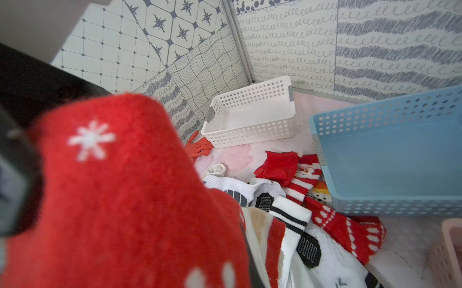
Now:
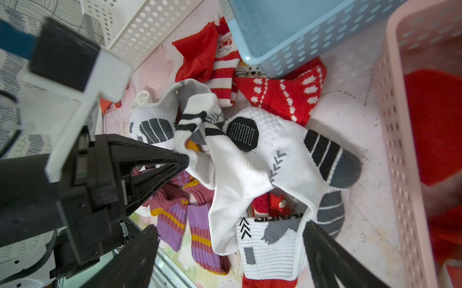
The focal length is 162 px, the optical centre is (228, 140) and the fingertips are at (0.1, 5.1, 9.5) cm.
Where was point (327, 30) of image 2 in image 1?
[391, 204]
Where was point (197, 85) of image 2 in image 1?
[278, 188]
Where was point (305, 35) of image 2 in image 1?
[377, 201]
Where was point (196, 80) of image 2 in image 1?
[279, 184]
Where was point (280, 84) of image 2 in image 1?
[346, 220]
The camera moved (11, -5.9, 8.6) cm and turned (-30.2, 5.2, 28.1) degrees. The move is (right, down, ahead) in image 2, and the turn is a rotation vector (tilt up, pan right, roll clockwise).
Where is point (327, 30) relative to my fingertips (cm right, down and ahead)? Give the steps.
Same point in image 1: (391, 204)
Lens distortion: small
Corrected for the turn = (391, 204) rotated by (30.2, -5.2, -28.1) degrees = (363, 39)
Disparity in x = 363 - 327 = 36 px
Pixels from centre = 363 - 228 = 135 px
Depth = (focal length · move right - pixels from centre · move ahead) / disparity = (162 · 11 - 135 · 8.6) / 36 = (1782 - 1161) / 36 = 621 / 36 = 17.2 cm
Right of the camera ≈ 10.5 cm
Down from the camera ≈ -11.0 cm
From the fingertips = (right, down, depth) - fingertips = (10.5, -11.0, 17.2) - (0.1, 5.1, 9.5) = (10.4, -16.1, 7.7) cm
Would the fingertips close on that exact spot? no
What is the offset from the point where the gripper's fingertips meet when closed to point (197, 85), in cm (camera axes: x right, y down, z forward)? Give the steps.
Same point in image 1: (278, 188)
Lens distortion: small
Corrected for the turn = (278, 188) rotated by (30.2, -5.2, -28.1) degrees = (259, 78)
Disparity in x = 259 - 197 = 62 px
Pixels from centre = 259 - 228 = 31 px
Depth = (focal length · move right - pixels from centre · move ahead) / disparity = (162 · 11 - 31 · 8.6) / 62 = (1782 - 266.6) / 62 = 1515.4 / 62 = 24.4 cm
Right of the camera ≈ -4.6 cm
Down from the camera ≈ -7.8 cm
From the fingertips = (right, down, depth) - fingertips = (-4.6, -7.8, 24.4) - (0.1, 5.1, 9.5) = (-4.7, -12.9, 14.9) cm
Would the fingertips close on that exact spot? no
